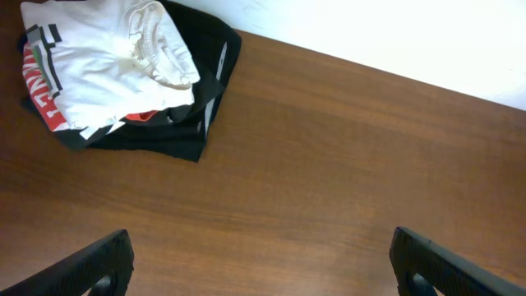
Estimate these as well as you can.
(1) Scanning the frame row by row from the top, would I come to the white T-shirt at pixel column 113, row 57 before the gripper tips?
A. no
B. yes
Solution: B. yes
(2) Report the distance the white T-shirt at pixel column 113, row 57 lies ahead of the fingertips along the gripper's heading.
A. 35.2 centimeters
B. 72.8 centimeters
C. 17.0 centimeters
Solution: A. 35.2 centimeters
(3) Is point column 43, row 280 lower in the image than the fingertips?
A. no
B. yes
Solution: B. yes
